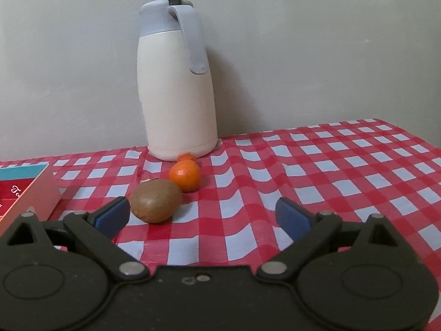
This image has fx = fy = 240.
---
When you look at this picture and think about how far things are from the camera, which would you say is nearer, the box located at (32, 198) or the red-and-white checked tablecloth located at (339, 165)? the box
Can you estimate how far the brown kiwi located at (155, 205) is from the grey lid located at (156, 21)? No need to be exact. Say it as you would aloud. two hundred sixty-eight millimetres
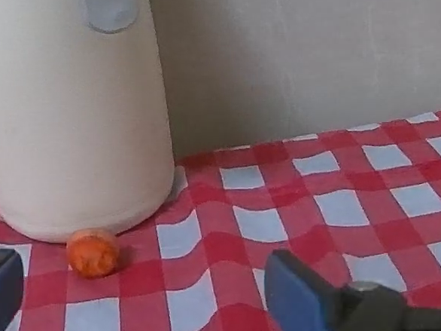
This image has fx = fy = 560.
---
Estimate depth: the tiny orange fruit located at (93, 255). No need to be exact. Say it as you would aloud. three hundred eleven millimetres
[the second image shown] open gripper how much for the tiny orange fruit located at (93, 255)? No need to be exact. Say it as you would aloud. thirty-three millimetres
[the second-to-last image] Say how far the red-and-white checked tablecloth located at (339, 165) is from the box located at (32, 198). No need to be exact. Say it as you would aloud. four hundred twenty-five millimetres
